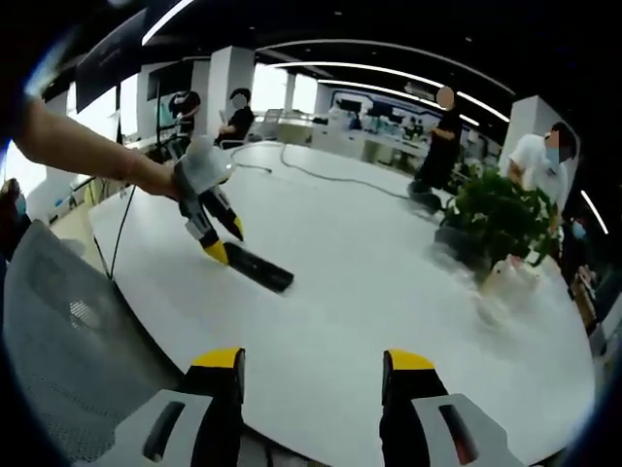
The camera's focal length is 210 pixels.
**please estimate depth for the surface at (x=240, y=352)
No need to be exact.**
93 mm

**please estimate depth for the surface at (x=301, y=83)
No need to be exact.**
4181 mm

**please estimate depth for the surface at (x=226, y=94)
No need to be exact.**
2502 mm

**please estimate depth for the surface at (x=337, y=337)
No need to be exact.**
258 mm

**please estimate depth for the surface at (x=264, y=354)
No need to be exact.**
226 mm

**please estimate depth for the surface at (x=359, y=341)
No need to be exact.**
255 mm

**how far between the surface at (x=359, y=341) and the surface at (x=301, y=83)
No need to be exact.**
6090 mm

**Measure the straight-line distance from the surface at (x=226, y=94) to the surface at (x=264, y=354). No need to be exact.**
3824 mm

